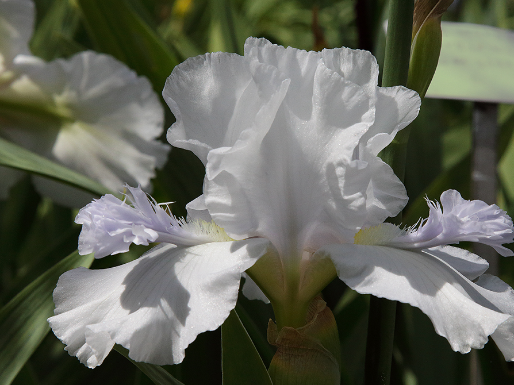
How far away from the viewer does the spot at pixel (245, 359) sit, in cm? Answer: 25.0 centimeters
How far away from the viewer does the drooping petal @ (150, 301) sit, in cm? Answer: 23.2 centimeters
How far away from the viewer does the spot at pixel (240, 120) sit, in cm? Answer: 24.7 centimeters
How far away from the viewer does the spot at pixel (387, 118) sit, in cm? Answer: 24.6 centimeters
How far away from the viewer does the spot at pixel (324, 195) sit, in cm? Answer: 24.4 centimeters
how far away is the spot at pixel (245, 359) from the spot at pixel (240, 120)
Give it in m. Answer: 0.073 meters
